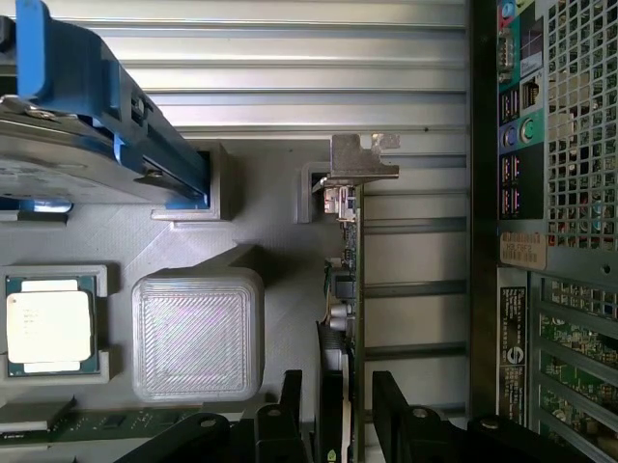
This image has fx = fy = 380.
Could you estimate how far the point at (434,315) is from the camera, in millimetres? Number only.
239

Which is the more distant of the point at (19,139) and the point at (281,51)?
point at (281,51)

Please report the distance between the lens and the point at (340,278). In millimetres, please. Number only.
161

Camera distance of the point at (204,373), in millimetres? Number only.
83

